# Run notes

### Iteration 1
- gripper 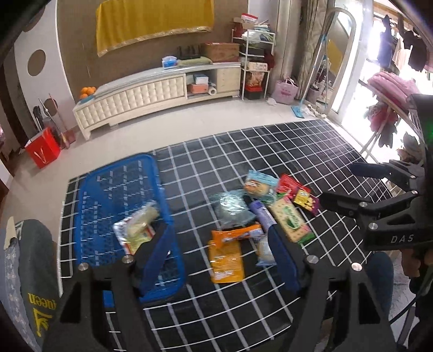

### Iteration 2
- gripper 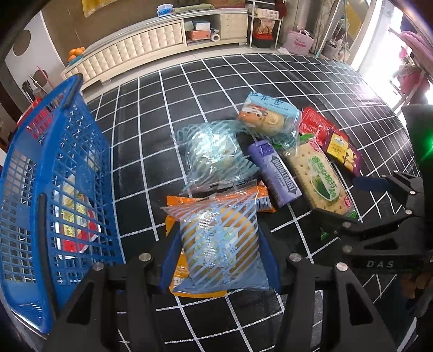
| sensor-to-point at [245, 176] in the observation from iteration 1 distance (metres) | 0.423 |
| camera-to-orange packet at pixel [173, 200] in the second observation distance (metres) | 0.148 |
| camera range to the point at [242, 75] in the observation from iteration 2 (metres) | 0.271 |
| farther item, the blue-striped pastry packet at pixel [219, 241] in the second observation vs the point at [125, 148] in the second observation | point at [125, 148] in the second observation |
